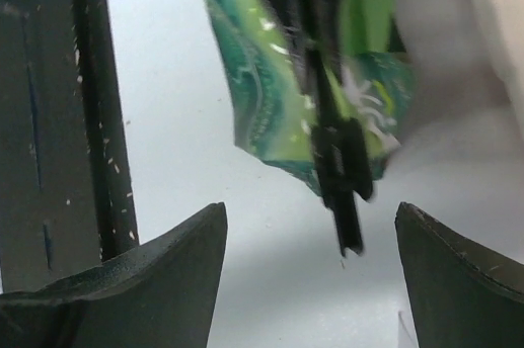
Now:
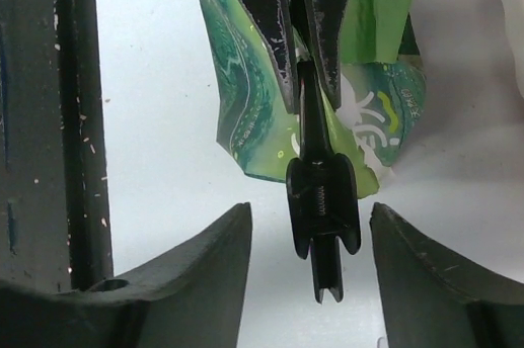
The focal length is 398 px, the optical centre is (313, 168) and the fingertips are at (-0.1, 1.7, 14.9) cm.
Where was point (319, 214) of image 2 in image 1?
[339, 172]
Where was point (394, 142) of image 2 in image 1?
[392, 122]
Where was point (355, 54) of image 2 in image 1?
[351, 47]
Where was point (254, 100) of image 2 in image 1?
[266, 100]
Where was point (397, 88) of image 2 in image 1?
[389, 77]
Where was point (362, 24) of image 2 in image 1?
[354, 23]
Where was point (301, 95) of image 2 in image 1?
[312, 76]
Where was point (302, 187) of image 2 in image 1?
[323, 148]
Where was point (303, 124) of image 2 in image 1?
[317, 98]
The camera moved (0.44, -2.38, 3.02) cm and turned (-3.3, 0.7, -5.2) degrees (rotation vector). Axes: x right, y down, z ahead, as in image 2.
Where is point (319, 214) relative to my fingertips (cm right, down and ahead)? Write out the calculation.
Same point in image 1: (339, 172)
Lens distortion: small
With the camera's turn undone = (339, 172) rotated by (3.3, -0.7, 5.2) degrees = (335, 151)
Shift in y = 151 - 214 = -63 px
Pixels from centre = 151 - 168 = -17 px
Depth = (focal length * move down - pixels from centre * move ahead) / shift = (398 * (-2.38) - (-17) * 3.02) / (-63) = (-947.24 - (-51.34)) / (-63) = -895.9 / (-63) = 14.2 cm
Right of the camera = (x - centre x) * depth / focal length = (319 - 313) * 14.2 / 398 = 0.2 cm
Down from the camera = (y - centre y) * depth / focal length = (214 - 168) * 14.2 / 398 = 1.6 cm
From the fingertips = (right, down, depth) - fingertips = (0.2, 1.6, 14.2) - (-0.1, 1.7, 14.9) = (0.3, -0.1, -0.7) cm
Between the fingers? yes
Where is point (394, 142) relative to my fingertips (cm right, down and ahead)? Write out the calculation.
Same point in image 1: (392, 122)
Lens distortion: small
With the camera's turn undone = (392, 122) rotated by (3.3, -0.7, 5.2) degrees = (392, 106)
Shift in y = 106 - 142 = -36 px
Pixels from centre = 106 - 168 = -62 px
Depth = (focal length * move down - pixels from centre * move ahead) / shift = (398 * (-2.38) - (-62) * 3.02) / (-36) = (-947.24 - (-187.24)) / (-36) = -760 / (-36) = 21.1 cm
Right of the camera = (x - centre x) * depth / focal length = (394 - 313) * 21.1 / 398 = 4.3 cm
Down from the camera = (y - centre y) * depth / focal length = (142 - 168) * 21.1 / 398 = -1.4 cm
From the fingertips = (right, down, depth) - fingertips = (4.3, -1.4, 21.1) - (-0.1, 1.7, 14.9) = (4.4, -3.1, 6.2) cm
Between the fingers? no
